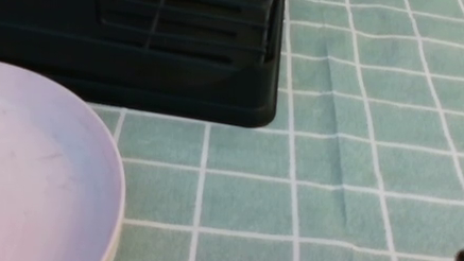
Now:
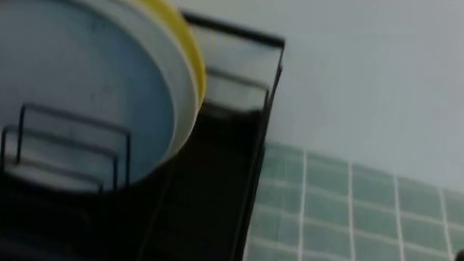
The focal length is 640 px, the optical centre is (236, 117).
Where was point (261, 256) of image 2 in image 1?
[305, 8]
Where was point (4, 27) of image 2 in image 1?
out of view
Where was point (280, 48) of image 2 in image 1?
out of view
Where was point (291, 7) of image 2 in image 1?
out of view
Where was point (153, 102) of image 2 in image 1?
out of view
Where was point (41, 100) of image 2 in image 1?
out of view
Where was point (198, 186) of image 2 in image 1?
out of view
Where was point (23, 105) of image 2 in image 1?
out of view
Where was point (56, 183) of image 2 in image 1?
out of view
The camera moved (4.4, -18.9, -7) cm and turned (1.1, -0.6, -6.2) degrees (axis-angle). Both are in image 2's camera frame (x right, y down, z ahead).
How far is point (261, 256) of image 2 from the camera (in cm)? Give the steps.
Same point in image 1: (305, 8)
Lens distortion: small
With the camera's turn undone = (305, 8) rotated by (-1.1, 0.6, 6.2) degrees = (322, 29)
Parallax in y = 29 - 256 = -227 px
Pixels from centre = 29 - 117 = -88 px
Depth = (focal length × move down - pixels from centre × move ahead) / parallax = (640 × (-18.9) - (-88) × (-7)) / (-227) = (-12096 - 616) / (-227) = -12712 / (-227) = 56.0 cm
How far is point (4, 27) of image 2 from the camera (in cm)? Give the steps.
Same point in image 1: out of view, so can't triangulate
Depth ≈ 47.5 cm
